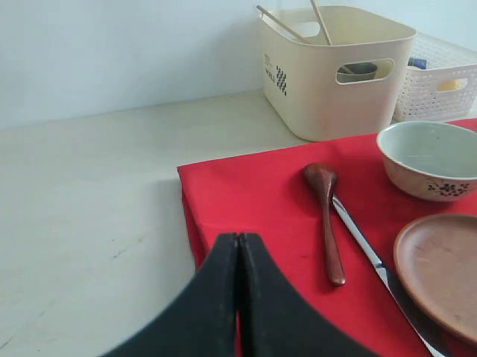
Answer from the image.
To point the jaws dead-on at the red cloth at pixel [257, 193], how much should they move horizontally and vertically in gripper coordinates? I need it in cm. To line the gripper up with the red cloth at pixel [257, 193] in its own frame, it should move 2.2 cm to the right and 11.2 cm down.
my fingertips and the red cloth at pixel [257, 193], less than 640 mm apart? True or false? true
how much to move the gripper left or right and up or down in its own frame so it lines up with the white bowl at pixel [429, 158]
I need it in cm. The sideways and vertical offset from the gripper's axis to the white bowl at pixel [429, 158] is 23.6 cm to the right and 8.4 cm down.
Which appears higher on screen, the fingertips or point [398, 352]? In the photo, the fingertips appear higher than point [398, 352].
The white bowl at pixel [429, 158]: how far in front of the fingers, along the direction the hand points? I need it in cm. 32.8 cm.
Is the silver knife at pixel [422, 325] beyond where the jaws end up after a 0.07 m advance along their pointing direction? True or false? true
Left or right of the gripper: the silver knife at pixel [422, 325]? My answer: right.
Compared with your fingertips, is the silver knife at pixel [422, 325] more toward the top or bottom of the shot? The silver knife at pixel [422, 325] is closer to the bottom edge than the fingertips.
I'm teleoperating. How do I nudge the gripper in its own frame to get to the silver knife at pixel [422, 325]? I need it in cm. Go 14.3 cm to the right, 14.9 cm down and 12.5 cm forward.
